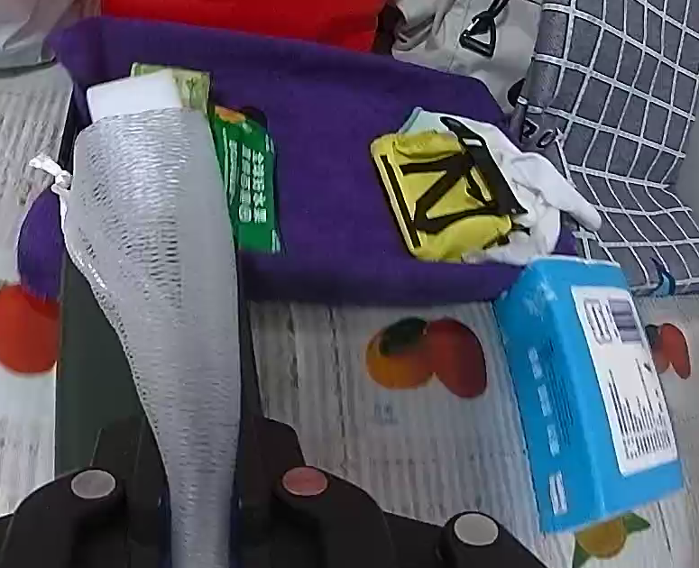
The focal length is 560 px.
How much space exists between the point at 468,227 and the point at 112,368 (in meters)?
0.228

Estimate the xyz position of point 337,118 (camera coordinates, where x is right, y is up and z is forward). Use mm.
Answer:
(-6, 125, 412)

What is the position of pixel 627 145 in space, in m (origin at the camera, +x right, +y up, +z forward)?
(0.286, 0.125, 0.494)

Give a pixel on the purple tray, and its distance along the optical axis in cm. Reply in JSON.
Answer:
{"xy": [346, 267], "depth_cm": 29.4}

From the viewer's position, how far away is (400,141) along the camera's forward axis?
380mm

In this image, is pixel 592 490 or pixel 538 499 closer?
pixel 592 490

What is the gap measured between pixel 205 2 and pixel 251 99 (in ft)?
0.279

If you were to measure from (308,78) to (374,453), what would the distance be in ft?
0.939

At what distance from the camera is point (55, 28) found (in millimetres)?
332

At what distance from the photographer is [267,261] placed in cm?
27.7

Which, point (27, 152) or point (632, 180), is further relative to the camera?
point (632, 180)

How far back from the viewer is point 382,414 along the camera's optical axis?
297 millimetres

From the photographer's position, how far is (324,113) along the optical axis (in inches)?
16.19

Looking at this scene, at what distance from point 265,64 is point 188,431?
368 millimetres

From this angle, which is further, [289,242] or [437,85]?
[437,85]

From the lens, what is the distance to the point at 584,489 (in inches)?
10.43

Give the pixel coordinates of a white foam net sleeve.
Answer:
(166, 258)

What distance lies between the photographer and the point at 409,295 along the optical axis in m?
0.325

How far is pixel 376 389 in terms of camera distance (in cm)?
30.3
